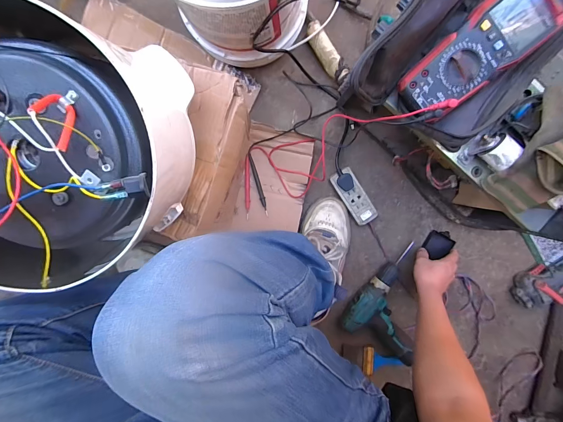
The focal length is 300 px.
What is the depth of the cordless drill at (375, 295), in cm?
69.0
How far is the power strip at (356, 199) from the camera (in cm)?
66.6
